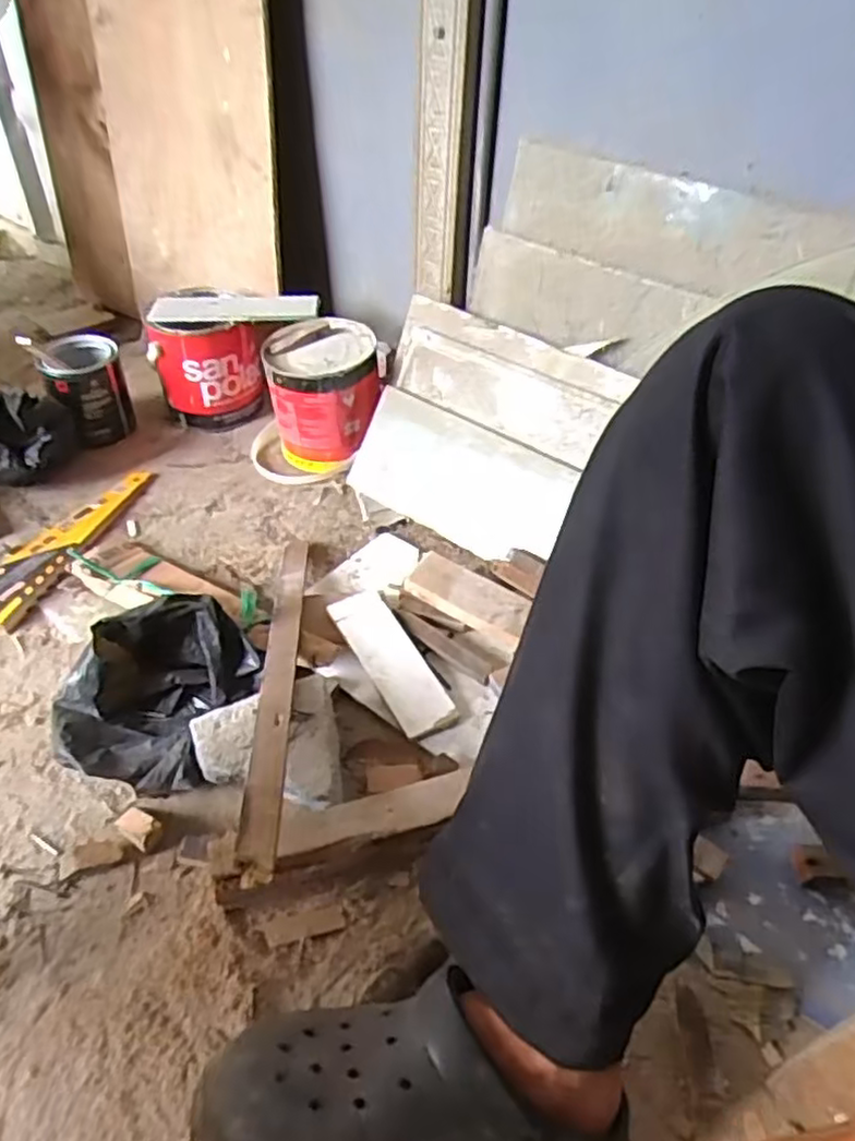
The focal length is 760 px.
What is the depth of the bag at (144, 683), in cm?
73.1
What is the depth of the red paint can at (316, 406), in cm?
105.3
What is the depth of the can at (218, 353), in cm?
112.3
